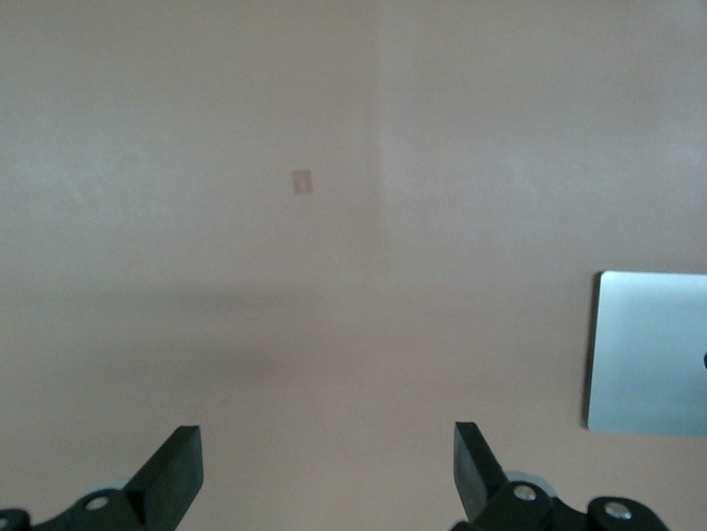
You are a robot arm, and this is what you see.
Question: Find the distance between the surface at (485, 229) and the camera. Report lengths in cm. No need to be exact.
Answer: 54

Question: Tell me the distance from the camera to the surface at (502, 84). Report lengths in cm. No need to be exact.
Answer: 52

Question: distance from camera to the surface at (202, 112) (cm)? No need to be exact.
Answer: 54

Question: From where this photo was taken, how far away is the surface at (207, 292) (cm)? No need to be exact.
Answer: 56

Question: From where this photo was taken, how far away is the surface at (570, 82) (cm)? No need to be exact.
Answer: 52

